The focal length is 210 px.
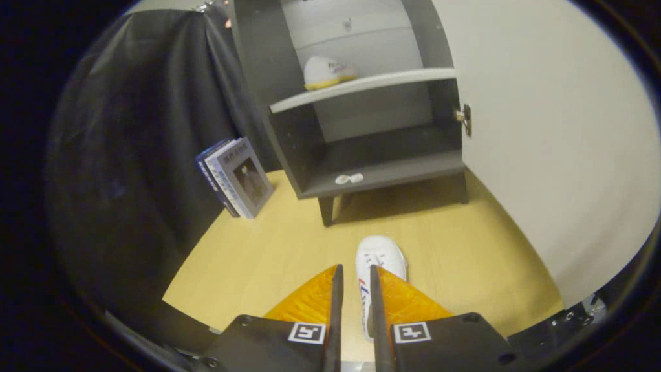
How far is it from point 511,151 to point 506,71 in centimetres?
11.6

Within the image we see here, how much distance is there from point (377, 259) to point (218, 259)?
46.0 cm

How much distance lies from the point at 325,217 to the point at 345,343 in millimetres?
327

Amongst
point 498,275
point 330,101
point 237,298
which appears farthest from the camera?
point 330,101

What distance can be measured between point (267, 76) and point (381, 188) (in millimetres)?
424

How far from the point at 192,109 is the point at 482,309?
1208 millimetres

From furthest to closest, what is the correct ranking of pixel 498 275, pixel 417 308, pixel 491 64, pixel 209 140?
pixel 209 140
pixel 498 275
pixel 491 64
pixel 417 308

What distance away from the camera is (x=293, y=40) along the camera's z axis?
0.452m

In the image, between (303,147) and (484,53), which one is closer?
(484,53)

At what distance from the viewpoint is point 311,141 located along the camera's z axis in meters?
0.516

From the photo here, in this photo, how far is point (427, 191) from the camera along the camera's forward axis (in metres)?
0.492

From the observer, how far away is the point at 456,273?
0.291 meters

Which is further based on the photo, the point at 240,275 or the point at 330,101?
the point at 330,101

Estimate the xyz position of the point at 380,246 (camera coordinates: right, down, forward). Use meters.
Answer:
(0.086, 0.123, 0.354)

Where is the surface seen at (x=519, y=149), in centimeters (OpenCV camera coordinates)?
(21.8, -4.9, 17.1)

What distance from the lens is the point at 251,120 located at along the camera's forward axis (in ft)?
2.886

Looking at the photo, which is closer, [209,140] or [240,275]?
[240,275]

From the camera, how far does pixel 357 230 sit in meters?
0.464

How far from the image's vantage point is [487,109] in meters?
0.214

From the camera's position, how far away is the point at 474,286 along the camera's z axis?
255 mm

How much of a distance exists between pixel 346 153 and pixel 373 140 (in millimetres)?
96

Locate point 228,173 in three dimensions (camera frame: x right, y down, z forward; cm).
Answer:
(-29.6, -3.9, 56.4)

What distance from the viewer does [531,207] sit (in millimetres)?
166
